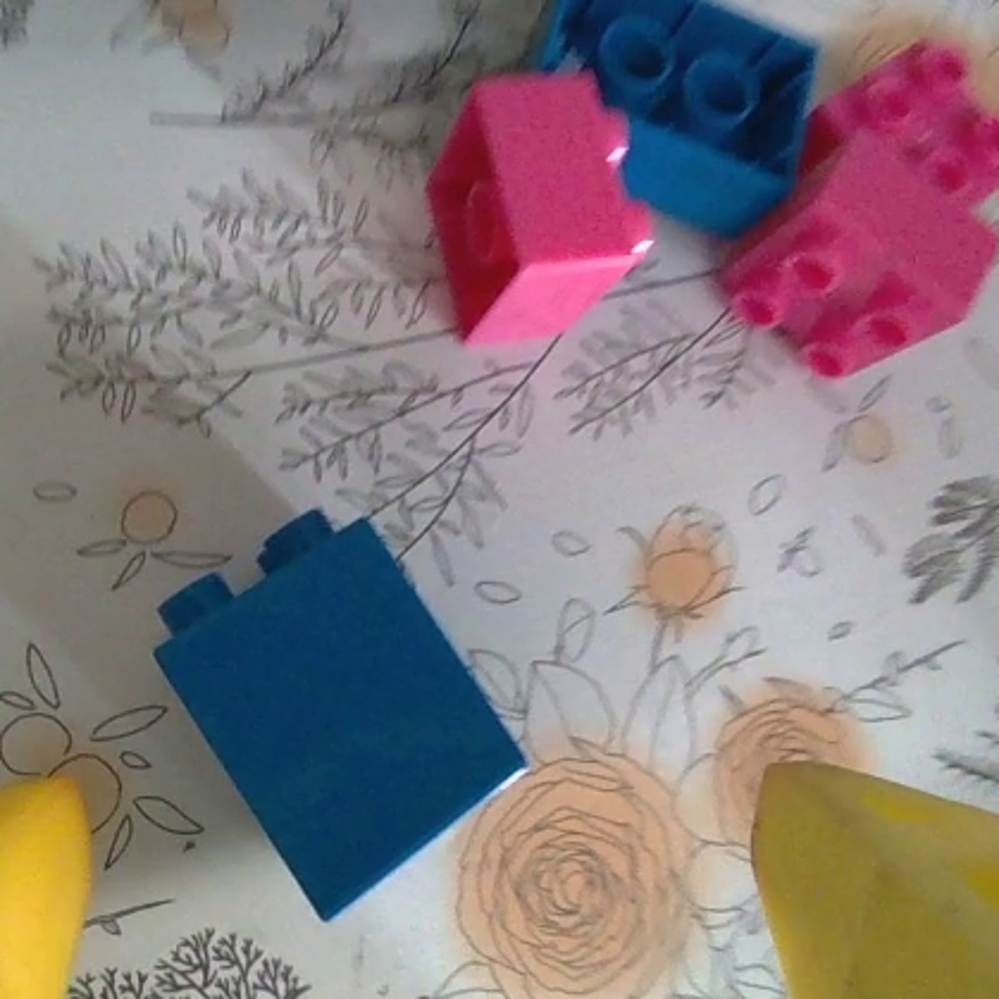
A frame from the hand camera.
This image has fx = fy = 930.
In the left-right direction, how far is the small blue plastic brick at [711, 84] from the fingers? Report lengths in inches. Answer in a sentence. I need to move sideways to line up with the small blue plastic brick at [711, 84], and the move is 2.0 inches right.
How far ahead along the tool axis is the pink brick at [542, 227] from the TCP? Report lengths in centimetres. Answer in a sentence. In the pointing direction, the distance still to close between the jaws and the pink brick at [542, 227] is 6.7 centimetres.
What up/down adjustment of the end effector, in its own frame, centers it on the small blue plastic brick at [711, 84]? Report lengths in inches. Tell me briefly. You'd move 2.5 inches up.
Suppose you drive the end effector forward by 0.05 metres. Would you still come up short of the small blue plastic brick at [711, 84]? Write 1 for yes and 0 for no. 1
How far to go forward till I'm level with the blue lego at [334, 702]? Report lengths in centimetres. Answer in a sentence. For the fingertips to be even with the blue lego at [334, 702], the arm must advance 2.1 centimetres.
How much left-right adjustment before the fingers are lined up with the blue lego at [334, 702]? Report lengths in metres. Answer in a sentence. The lateral shift required before the jaws line up with the blue lego at [334, 702] is 0.010 metres left.
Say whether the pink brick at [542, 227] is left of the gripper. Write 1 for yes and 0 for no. 0
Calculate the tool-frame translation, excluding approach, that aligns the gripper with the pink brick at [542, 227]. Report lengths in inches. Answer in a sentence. It's 0.7 inches right and 1.8 inches up in the gripper's frame.
